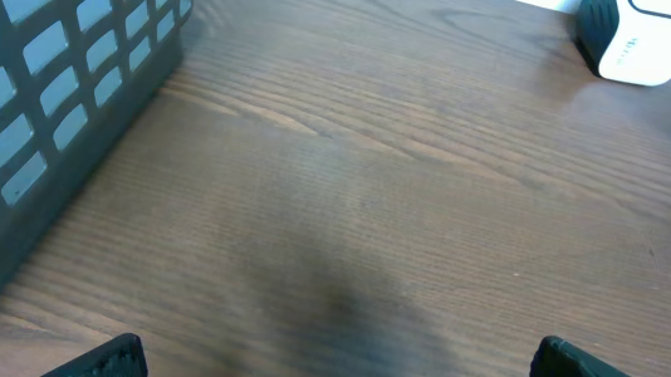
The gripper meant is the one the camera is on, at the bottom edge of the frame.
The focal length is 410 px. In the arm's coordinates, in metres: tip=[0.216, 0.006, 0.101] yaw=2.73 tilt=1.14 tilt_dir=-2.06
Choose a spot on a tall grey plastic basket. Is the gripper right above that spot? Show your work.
Tall grey plastic basket: at (54, 57)
Going straight down, the gripper lands: below the picture
Error right in the picture ≈ -0.118 m
Error up in the picture ≈ 0.125 m
Picture right, in the arm's axes = (cos(yaw), sin(yaw)) = (cos(2.73), sin(2.73)) = (-0.916, 0.400)
Picture up, in the arm's axes = (-sin(yaw), cos(yaw)) = (-0.400, -0.916)
Move = error right × picture right + error up × picture up = -0.118 × (-0.916, 0.400) + 0.125 × (-0.400, -0.916) = (0.058, -0.162) m
Target = tip + move = (0.216, 0.006) + (0.058, -0.162) = (0.274, -0.156) m
Distance to move = √(0.058² + (-0.162)²) = 0.172 m
Lined up (within 0.02 m)? 0.172 ≥ 0.02, so no
